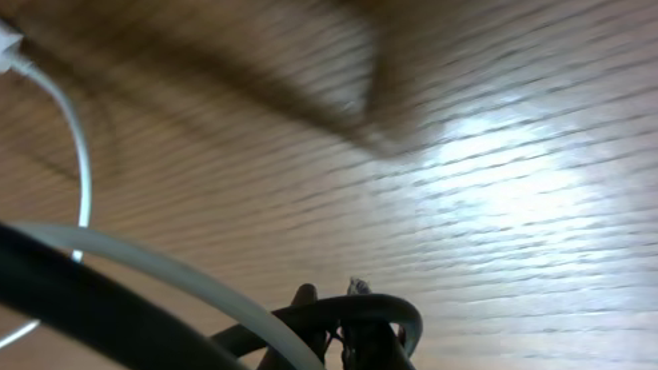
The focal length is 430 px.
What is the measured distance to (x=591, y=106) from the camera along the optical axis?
0.319 ft

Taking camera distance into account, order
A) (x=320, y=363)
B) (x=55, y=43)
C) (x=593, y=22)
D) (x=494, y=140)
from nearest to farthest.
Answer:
(x=320, y=363) → (x=593, y=22) → (x=494, y=140) → (x=55, y=43)

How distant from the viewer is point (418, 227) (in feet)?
0.431

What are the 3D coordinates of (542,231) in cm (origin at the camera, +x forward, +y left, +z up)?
(12.0, -5.9, -1.3)

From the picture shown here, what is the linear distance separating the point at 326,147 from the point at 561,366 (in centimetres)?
11.0

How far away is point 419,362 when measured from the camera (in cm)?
16.9

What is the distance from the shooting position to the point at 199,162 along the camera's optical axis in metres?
0.141

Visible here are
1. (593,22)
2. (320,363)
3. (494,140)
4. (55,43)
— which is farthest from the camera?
(55,43)

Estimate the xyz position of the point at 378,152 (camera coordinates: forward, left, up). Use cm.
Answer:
(12.0, -1.4, 0.9)

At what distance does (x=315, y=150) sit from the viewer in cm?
12.5

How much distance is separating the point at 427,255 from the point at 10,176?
0.552ft

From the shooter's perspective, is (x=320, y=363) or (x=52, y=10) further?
(x=52, y=10)

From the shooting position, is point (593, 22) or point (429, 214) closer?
point (593, 22)

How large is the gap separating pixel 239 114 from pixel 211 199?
0.124ft

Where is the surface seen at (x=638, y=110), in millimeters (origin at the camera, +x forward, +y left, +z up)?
(95, -69, 17)

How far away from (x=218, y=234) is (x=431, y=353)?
91mm

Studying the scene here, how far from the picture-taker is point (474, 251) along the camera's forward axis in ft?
0.428

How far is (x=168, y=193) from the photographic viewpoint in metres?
0.154

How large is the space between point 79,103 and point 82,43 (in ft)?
0.074

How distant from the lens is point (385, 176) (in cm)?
12.4

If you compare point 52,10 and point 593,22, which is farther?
point 52,10

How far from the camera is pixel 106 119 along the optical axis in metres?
0.141
